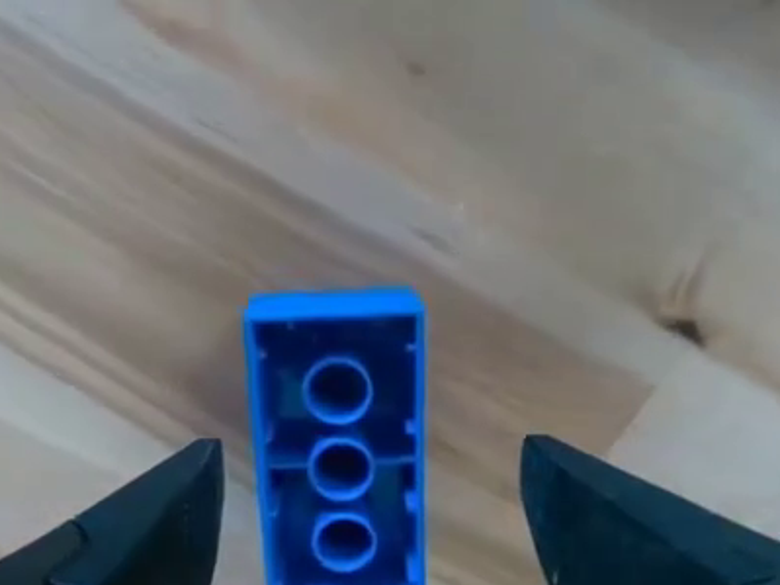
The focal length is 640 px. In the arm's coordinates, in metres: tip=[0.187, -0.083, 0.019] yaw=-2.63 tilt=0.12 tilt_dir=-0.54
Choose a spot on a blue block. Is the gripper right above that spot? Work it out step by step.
Blue block: pixel (337, 454)
Spot straight below the gripper: (378, 431)
Offset right in the picture: about -0.008 m
Offset up in the picture: about -0.006 m
Picture right, in the arm's axes = (cos(yaw), sin(yaw)) = (cos(-2.63), sin(-2.63)) = (-0.872, -0.490)
Picture up, in the arm's axes = (-sin(yaw), cos(yaw)) = (0.490, -0.872)
Move = offset right * picture right + offset up * picture up = -0.008 * (-0.872, -0.490) + (-0.006) * (0.490, -0.872) = (0.004, 0.009) m
Target = tip + move = (0.187, -0.083) + (0.004, 0.009) = (0.191, -0.074) m
Length of the move = sqrt(0.004^2 + 0.009^2) = 0.010 m
Lined up (within 0.02 m)? 0.010 < 0.02, so yes
